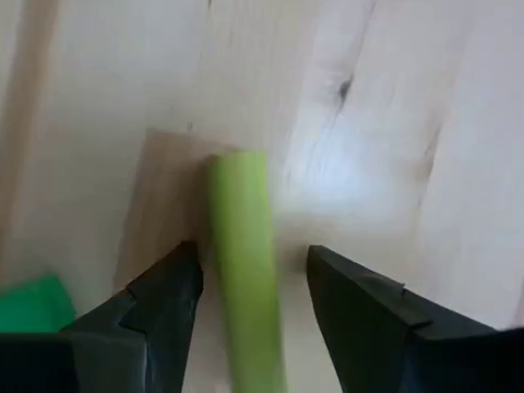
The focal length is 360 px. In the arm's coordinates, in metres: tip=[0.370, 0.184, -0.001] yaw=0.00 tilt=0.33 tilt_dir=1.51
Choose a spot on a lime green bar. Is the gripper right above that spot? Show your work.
Lime green bar: pixel (241, 257)
Going straight down, the gripper lands at: (255, 259)
Error right in the image ≈ -0.006 m
Error up in the image ≈ 0.004 m
Image right, in the arm's axes = (cos(yaw), sin(yaw)) = (cos(0.00), sin(0.00)) = (1.000, 0.000)
Image up, in the arm's axes = (-sin(yaw), cos(yaw)) = (0.000, 1.000)
Move = error right × image right + error up × image up = -0.006 × (1.000, 0.000) + 0.004 × (0.000, 1.000) = (-0.006, 0.004) m
New position = tip + move = (0.370, 0.184) + (-0.006, 0.004) = (0.364, 0.188) m
Distance to move = √((-0.006)² + 0.004²) = 0.007 m
Lined up (within 0.02 m)? 0.007 < 0.02, so yes
